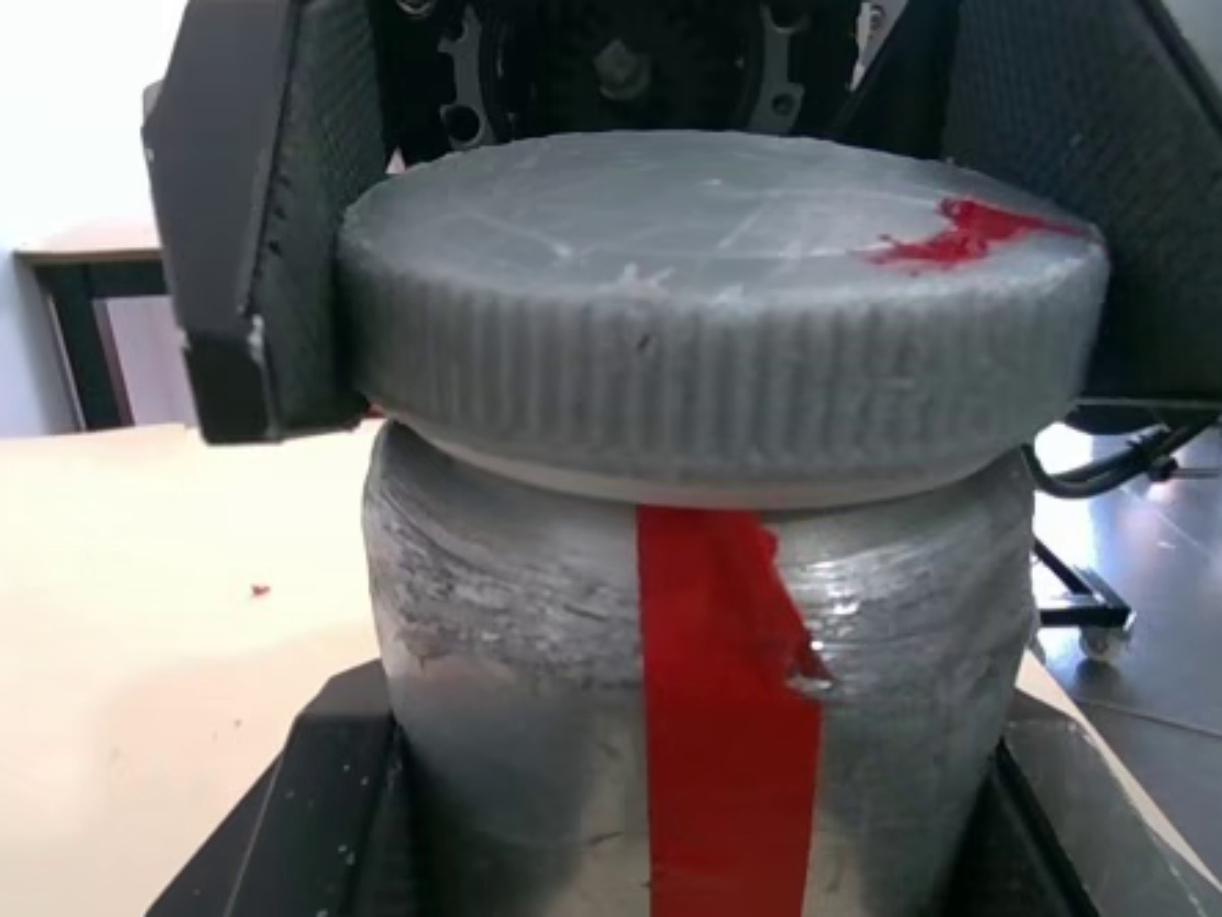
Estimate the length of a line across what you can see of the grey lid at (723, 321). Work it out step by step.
Actual size: about 4.3 cm
Edges: (347, 296), (1091, 346)
Apparent size = sqrt((1091 - 347)^2 + (346 - 296)^2) = 746 px
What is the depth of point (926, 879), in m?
0.072
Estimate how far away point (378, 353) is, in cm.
6.2
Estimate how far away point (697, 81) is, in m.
0.117
